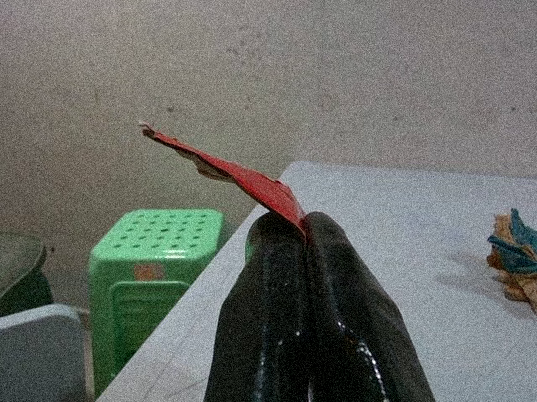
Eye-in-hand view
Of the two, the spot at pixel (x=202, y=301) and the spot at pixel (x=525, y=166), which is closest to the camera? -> spot at pixel (x=202, y=301)
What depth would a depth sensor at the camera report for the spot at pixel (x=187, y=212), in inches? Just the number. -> 33.2
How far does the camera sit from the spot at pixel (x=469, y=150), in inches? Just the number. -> 33.1
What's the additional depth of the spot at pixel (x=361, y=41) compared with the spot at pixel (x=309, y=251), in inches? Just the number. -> 29.0
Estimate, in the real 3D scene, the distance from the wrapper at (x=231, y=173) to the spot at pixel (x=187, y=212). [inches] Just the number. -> 31.1
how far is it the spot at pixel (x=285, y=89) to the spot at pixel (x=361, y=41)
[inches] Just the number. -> 8.5
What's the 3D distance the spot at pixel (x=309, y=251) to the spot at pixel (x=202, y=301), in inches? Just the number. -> 9.7
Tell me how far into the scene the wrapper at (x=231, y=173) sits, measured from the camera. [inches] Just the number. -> 3.2
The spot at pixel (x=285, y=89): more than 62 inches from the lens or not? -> No.
